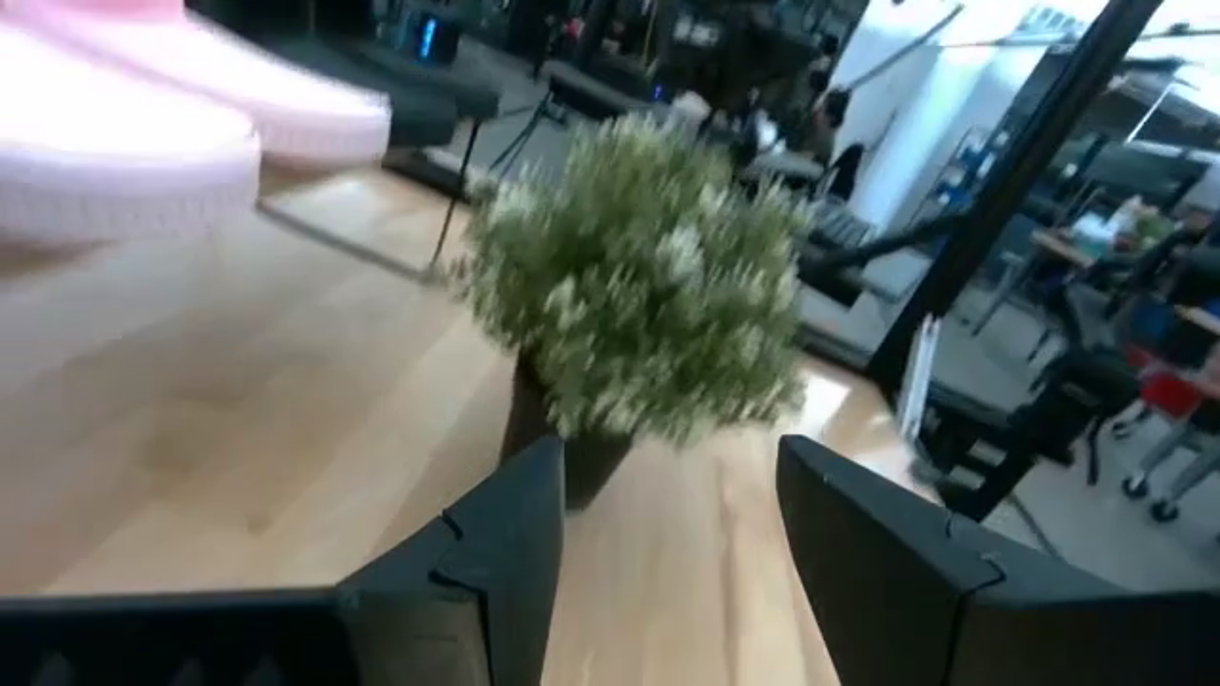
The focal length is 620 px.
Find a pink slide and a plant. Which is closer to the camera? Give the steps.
Pink slide: pixel (319, 117), depth ≈ 26.2 cm
Plant: pixel (624, 275), depth ≈ 29.7 cm
Depths: 26.2 < 29.7
Closer: pink slide
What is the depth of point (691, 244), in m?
0.29
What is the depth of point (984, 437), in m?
0.82
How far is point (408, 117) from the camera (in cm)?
35.0
